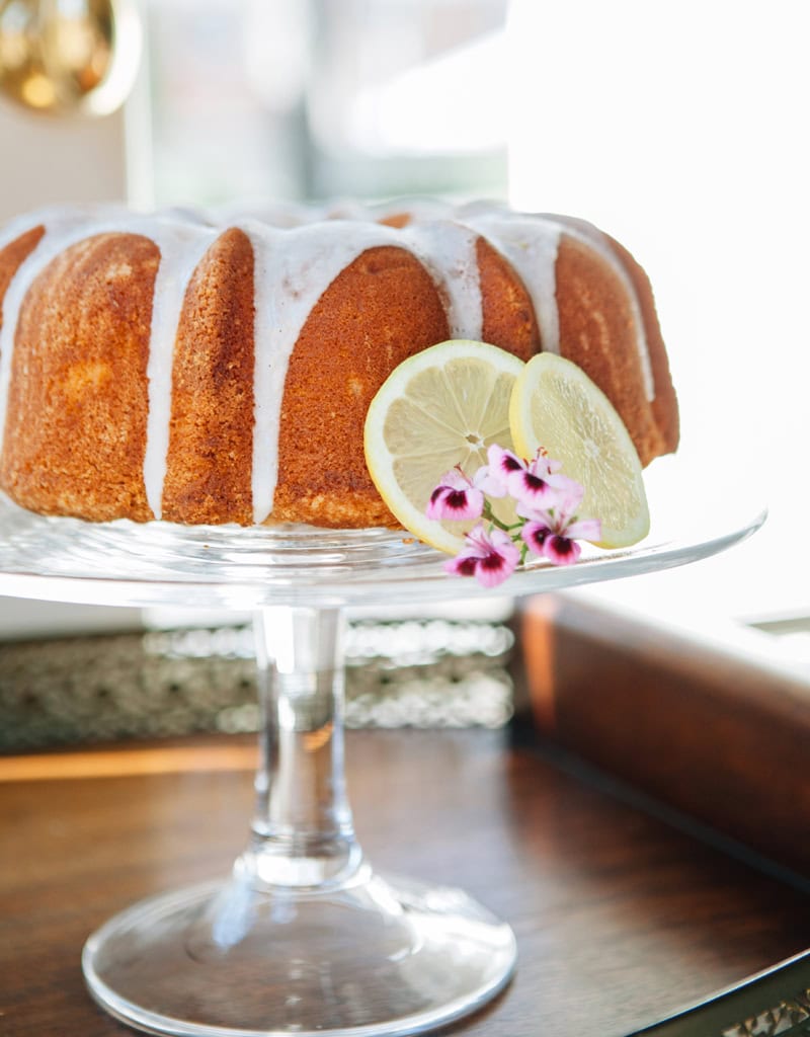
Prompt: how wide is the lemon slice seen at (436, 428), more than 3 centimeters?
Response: yes

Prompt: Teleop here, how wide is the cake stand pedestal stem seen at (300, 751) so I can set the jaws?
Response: 2.6 centimeters

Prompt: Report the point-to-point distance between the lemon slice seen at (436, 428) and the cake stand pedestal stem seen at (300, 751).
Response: 14.3 centimeters

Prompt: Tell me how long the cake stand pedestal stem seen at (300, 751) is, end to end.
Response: 9.0 centimeters

